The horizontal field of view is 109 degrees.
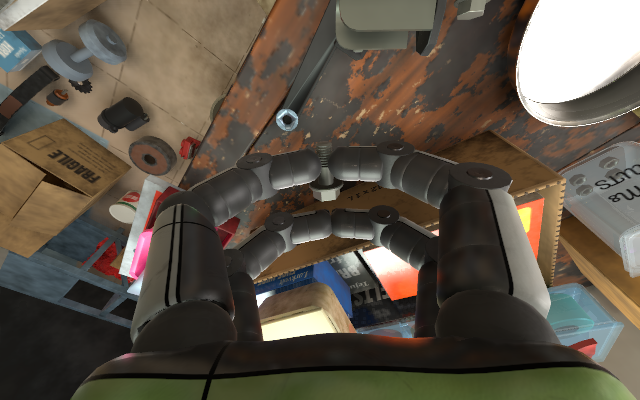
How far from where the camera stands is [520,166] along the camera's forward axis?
196mm

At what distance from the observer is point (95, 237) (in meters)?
1.363

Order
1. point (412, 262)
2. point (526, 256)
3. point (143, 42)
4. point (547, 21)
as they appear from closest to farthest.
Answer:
point (526, 256) < point (412, 262) < point (547, 21) < point (143, 42)

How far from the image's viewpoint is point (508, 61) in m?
0.194

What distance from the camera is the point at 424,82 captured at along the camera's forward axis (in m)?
0.220

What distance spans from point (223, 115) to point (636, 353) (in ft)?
2.265

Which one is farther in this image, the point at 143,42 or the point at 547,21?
the point at 143,42

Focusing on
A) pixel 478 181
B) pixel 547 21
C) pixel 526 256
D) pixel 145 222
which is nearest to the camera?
pixel 526 256

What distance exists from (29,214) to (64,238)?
1.766 ft

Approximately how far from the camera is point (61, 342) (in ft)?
4.802

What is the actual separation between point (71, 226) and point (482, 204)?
1920mm

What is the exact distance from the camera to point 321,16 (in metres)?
0.190

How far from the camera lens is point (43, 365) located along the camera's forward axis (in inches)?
53.86

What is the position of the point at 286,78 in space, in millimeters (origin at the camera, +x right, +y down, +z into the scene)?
(-32, -115, 219)

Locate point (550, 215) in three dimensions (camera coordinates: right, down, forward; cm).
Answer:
(20.2, 1.4, 20.2)

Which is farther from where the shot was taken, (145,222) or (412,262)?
(145,222)

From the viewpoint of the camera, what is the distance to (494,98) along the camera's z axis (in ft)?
0.749

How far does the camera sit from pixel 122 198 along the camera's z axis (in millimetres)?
1178

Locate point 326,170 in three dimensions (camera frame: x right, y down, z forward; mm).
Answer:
(3, -14, 109)

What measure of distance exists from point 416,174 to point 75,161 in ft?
4.516

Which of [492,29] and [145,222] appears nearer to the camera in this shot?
[492,29]

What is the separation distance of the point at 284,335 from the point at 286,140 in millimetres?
192
